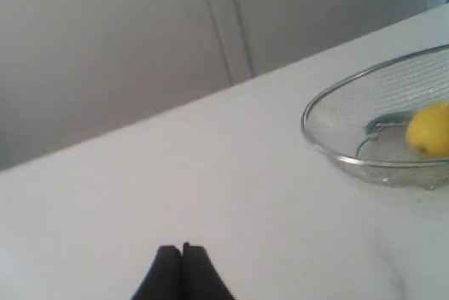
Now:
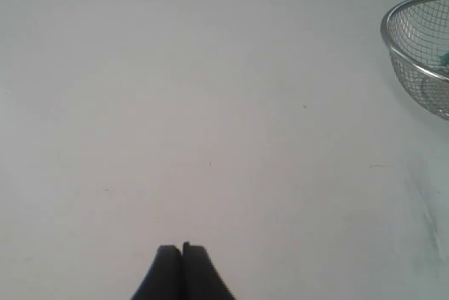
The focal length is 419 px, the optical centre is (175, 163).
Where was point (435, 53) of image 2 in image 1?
[357, 130]
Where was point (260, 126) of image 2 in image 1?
[233, 239]
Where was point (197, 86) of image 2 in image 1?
[173, 216]
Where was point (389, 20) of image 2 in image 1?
[306, 120]
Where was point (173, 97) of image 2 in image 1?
[155, 232]
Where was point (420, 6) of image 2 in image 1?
[327, 98]
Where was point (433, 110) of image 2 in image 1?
[368, 183]
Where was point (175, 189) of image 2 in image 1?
out of view
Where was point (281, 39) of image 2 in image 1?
[232, 149]
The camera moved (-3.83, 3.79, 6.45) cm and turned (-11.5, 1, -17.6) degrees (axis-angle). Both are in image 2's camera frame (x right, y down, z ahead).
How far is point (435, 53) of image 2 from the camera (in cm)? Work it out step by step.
Same point in image 1: (357, 130)
Lens distortion: small
Without the rotation = (357, 130) rotated by (11.5, -1, 17.6) degrees = (367, 102)
Disparity in x = 367 - 435 = -68 px
Pixels from centre = 367 - 175 = 192 px
Depth = (focal length * move right - pixels from centre * move ahead) / disparity = (419 * (-3.83) - 192 * 6.45) / (-68) = (-1604.77 - 1238.4) / (-68) = -2843.17 / (-68) = 41.8 cm
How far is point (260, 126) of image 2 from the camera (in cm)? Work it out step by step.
Same point in image 1: (233, 239)
Lens distortion: small
Without the rotation = (233, 239) rotated by (11.5, -1, 17.6) degrees = (212, 168)
Disparity in x = 212 - 260 = -48 px
Pixels from centre = 212 - 175 = 37 px
Depth = (focal length * move right - pixels from centre * move ahead) / disparity = (419 * (-3.83) - 37 * 6.45) / (-48) = (-1604.77 - 238.65) / (-48) = -1843.42 / (-48) = 38.4 cm
